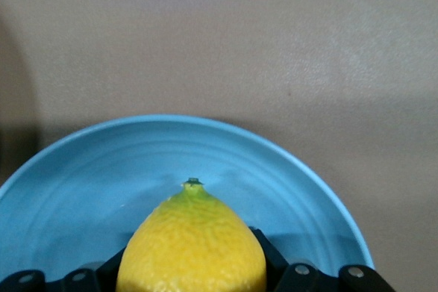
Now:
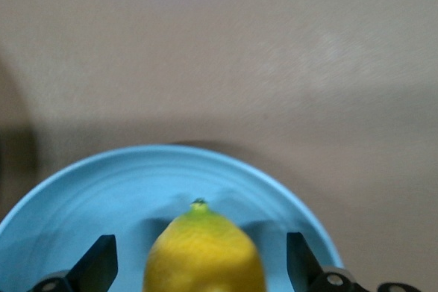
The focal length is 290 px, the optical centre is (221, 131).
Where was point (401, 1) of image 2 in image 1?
out of view
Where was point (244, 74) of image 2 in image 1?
[265, 46]
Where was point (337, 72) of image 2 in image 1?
[369, 46]
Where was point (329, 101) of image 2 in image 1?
[358, 79]
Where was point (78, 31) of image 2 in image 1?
out of view
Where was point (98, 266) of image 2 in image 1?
on the gripper
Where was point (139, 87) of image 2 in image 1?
[150, 58]
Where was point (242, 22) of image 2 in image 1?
out of view
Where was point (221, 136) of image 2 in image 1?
[237, 113]
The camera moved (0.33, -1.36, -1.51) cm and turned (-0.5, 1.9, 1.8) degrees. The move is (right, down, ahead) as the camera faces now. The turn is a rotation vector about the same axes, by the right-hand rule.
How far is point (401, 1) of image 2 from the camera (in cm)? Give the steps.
Match in image 1: out of view, so can't triangulate
Depth by eye: about 16.2 cm
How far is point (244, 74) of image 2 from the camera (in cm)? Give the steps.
Match in image 1: (265, 46)
Lens distortion: small
With the camera's turn undone = (265, 46) rotated by (0.5, -1.9, -1.8) degrees = (253, 42)
Parallax in y = 42 - 74 = -32 px
Pixels from centre = 42 - 131 = -89 px
Depth = (focal length * move down - pixels from centre * move ahead) / parallax = (290 * (-1.36) - (-89) * (-1.51)) / (-32) = (-394.4 - 134.39) / (-32) = -528.79 / (-32) = 16.5 cm
